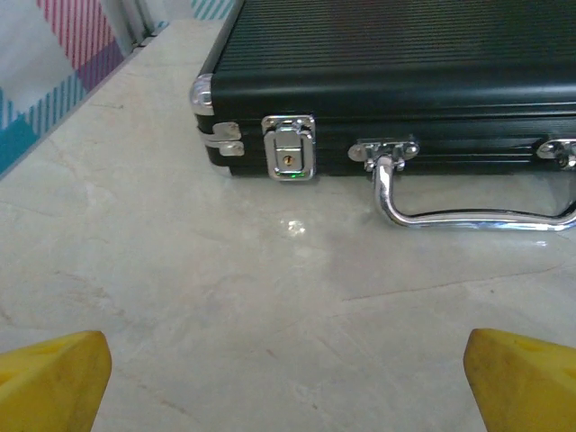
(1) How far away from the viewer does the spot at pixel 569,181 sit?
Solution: around 20 centimetres
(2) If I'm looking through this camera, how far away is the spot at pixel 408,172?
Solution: around 20 centimetres
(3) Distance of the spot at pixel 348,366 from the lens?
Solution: around 14 centimetres
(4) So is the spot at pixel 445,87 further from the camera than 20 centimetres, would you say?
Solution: no
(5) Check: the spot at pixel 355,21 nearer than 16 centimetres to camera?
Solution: no
